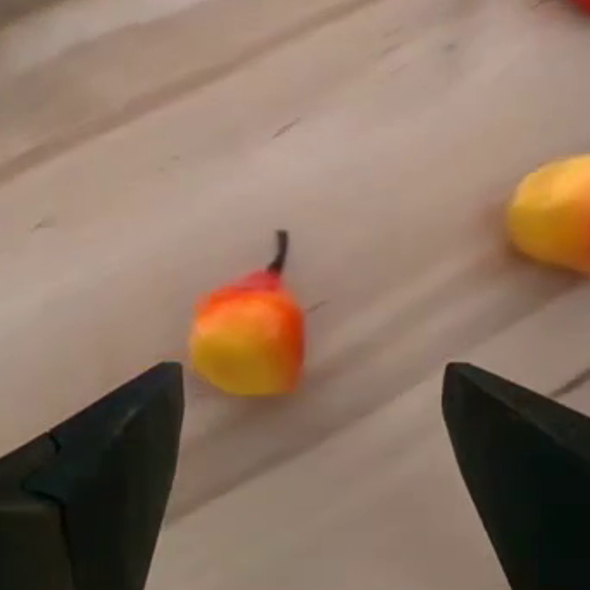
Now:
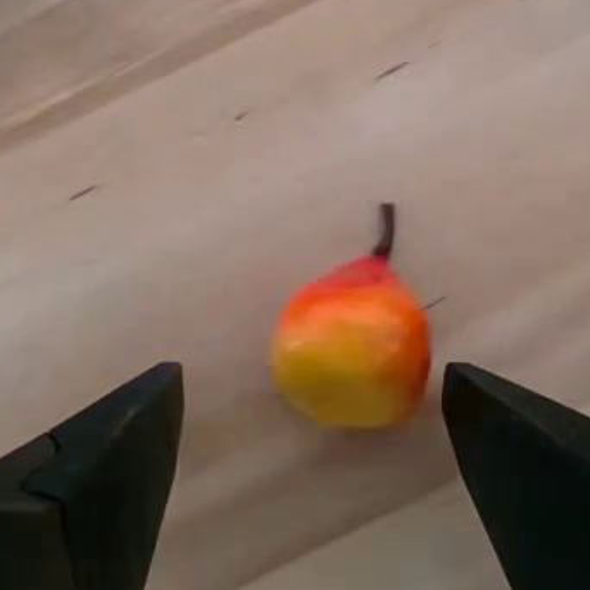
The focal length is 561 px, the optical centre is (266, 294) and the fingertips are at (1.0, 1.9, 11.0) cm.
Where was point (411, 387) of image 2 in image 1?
[293, 364]
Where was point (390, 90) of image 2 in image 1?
[287, 143]
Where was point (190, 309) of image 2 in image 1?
[131, 314]
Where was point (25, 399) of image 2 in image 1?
out of view
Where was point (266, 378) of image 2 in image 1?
[191, 365]
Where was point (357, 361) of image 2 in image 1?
[254, 346]
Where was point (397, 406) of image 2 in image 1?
[285, 378]
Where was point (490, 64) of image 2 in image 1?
[363, 124]
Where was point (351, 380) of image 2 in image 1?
[250, 360]
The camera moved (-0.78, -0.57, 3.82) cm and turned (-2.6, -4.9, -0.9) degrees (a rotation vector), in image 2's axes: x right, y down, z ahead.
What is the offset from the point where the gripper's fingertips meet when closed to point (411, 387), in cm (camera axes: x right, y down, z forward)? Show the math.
Same point in image 1: (293, 364)
Lens distortion: small
Corrected for the turn = (293, 364) rotated by (2.6, 4.9, 0.9) degrees = (340, 339)
Shift in x = 340 - 411 = -71 px
Pixels from centre = 340 - 266 = 74 px
Depth = (focal length · move right - pixels from centre · move ahead) / shift = (561 · (-0.78) - 74 · 3.82) / (-71) = (-437.58 - 282.68) / (-71) = -720.26 / (-71) = 10.1 cm
Right of the camera = (x - centre x) · depth / focal length = (411 - 266) · 10.1 / 561 = 2.6 cm
Down from the camera = (y - centre y) · depth / focal length = (387 - 294) · 10.1 / 561 = 1.7 cm
Offset = (right, down, depth) - fingertips = (2.6, 1.7, 10.1) - (1.0, 1.9, 11.0) = (1.6, -0.2, -0.9) cm
Between the fingers? yes
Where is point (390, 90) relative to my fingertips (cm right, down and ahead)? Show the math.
Same point in image 1: (287, 143)
Lens distortion: small
Corrected for the turn = (287, 143) rotated by (2.6, 4.9, 0.9) degrees = (339, 115)
Shift in x = 339 - 390 = -51 px
Pixels from centre = 339 - 266 = 73 px
Depth = (focal length · move right - pixels from centre · move ahead) / shift = (561 · (-0.78) - 73 · 3.82) / (-51) = (-437.58 - 278.86) / (-51) = -716.44 / (-51) = 14.0 cm
Right of the camera = (x - centre x) · depth / focal length = (390 - 266) · 14.0 / 561 = 3.1 cm
Down from the camera = (y - centre y) · depth / focal length = (90 - 294) · 14.0 / 561 = -5.1 cm
Offset = (right, down, depth) - fingertips = (3.1, -5.1, 14.0) - (1.0, 1.9, 11.0) = (2.1, -7.0, 3.0) cm
Between the fingers? no
